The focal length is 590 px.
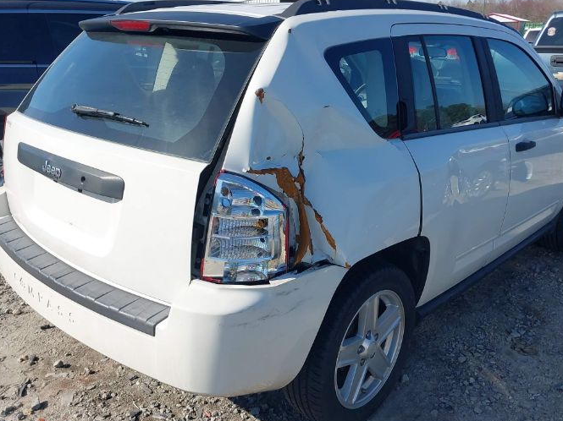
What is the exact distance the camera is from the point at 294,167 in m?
2.19

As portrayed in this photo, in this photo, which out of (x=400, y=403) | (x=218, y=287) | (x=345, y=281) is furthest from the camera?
(x=400, y=403)

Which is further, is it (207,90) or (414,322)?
(414,322)

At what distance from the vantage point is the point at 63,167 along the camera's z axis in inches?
98.0

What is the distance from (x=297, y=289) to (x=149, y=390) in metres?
1.25

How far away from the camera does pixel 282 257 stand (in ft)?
7.04

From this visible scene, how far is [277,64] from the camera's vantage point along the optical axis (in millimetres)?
2227

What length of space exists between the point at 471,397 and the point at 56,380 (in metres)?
2.13

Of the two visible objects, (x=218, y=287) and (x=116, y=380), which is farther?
(x=116, y=380)

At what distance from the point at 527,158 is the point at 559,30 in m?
6.39

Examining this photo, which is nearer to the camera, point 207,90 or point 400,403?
point 207,90

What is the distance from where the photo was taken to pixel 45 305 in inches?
100

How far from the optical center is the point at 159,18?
8.31 feet

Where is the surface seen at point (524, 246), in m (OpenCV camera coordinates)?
(1.70, 0.25, 4.13)

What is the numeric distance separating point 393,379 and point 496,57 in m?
2.08

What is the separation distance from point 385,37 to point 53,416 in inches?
92.6

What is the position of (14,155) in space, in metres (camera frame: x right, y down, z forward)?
(-1.32, -0.28, 2.92)

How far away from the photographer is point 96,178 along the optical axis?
2.35m

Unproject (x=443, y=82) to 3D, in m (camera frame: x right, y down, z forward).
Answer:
(0.85, -0.68, 3.10)

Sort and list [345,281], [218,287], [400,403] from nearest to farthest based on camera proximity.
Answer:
1. [218,287]
2. [345,281]
3. [400,403]

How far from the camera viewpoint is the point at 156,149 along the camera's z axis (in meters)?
2.26

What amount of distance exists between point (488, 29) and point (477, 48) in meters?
0.27

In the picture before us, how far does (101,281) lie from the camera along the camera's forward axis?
2.41 m
